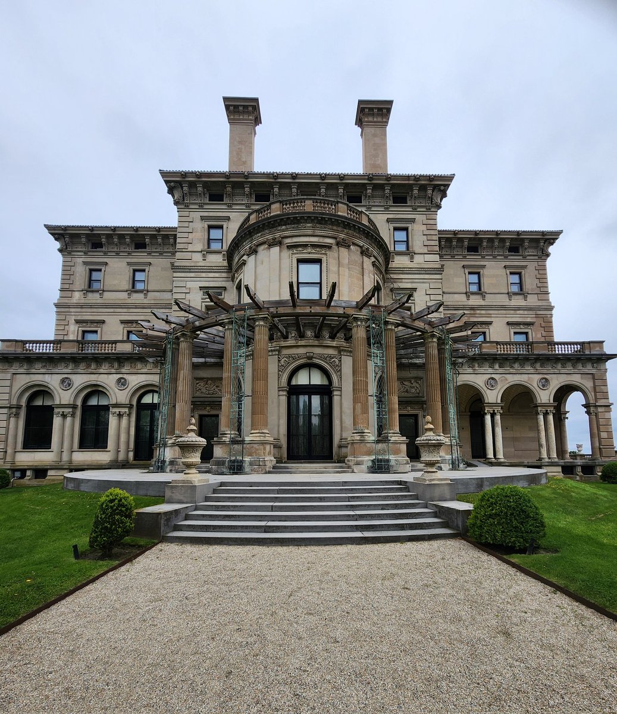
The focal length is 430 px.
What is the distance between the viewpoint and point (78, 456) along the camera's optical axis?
26828mm

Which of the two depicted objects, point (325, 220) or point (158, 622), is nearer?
point (158, 622)

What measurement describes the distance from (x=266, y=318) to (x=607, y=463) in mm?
21905

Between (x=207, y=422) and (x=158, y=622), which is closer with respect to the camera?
(x=158, y=622)

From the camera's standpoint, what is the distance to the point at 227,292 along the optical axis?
27938 millimetres

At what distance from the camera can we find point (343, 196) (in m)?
29.5

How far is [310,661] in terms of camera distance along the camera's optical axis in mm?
4488

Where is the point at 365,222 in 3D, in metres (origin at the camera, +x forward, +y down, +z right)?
(24.23, -7.53, 3.16)

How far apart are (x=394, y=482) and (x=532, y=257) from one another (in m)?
28.6

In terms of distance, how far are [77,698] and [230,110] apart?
1443 inches

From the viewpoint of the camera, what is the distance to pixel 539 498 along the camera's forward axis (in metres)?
13.0

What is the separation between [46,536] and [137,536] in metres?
2.35

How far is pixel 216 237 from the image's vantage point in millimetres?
29078

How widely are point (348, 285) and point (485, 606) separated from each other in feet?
59.0

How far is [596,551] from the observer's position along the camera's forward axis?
848cm

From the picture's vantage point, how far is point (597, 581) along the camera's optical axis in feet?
22.1

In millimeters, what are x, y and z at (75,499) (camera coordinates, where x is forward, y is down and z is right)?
(13766, 4525, -7387)

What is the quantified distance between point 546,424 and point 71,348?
30.7 meters

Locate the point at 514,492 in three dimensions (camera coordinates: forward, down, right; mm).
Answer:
(8836, 2771, 4196)

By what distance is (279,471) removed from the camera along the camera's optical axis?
690 inches

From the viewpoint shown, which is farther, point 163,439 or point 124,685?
point 163,439

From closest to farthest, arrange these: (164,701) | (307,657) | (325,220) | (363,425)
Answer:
(164,701), (307,657), (363,425), (325,220)

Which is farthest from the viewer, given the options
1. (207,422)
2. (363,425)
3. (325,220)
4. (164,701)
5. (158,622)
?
(207,422)
